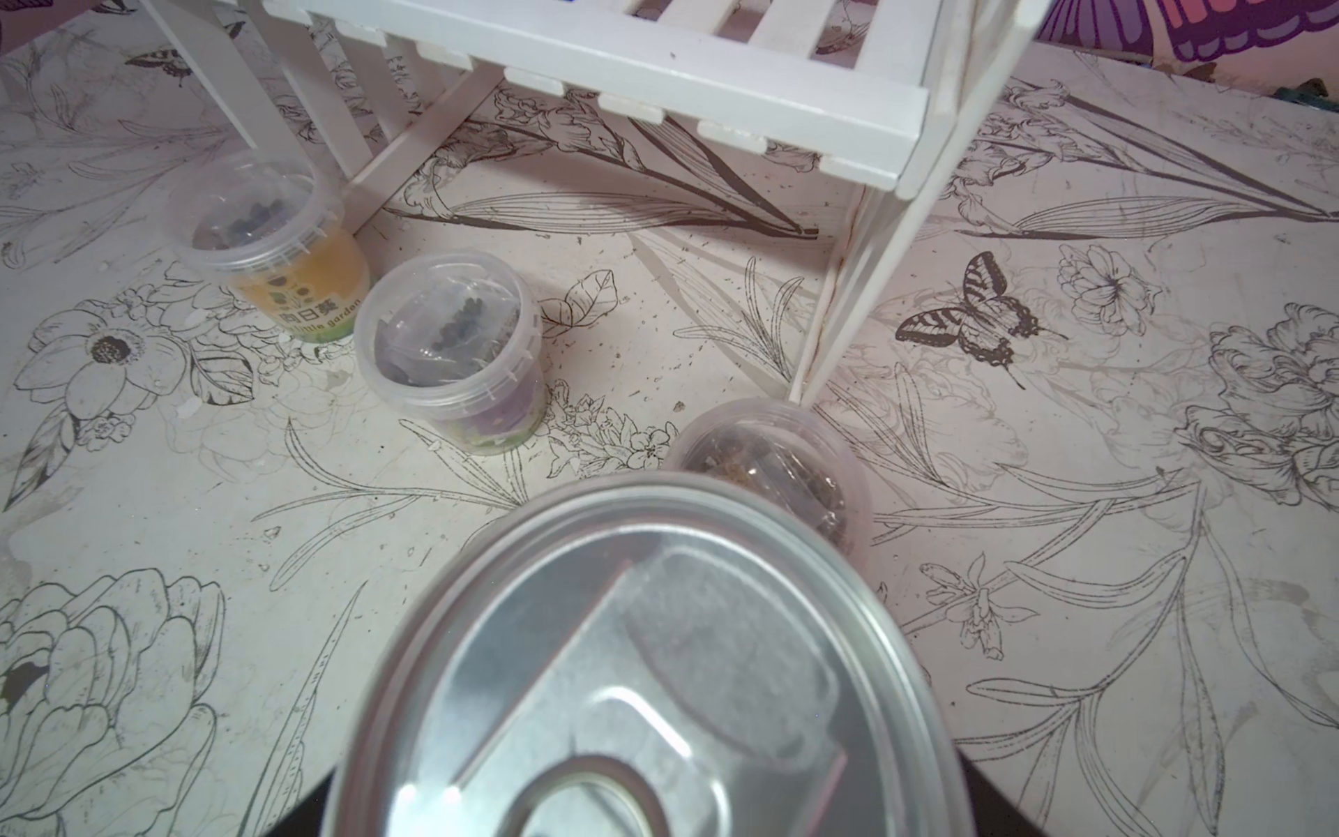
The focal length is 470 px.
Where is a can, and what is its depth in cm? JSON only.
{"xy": [648, 669], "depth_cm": 6.3}
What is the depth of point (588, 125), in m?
0.340
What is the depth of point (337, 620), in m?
0.196
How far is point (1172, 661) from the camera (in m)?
0.189
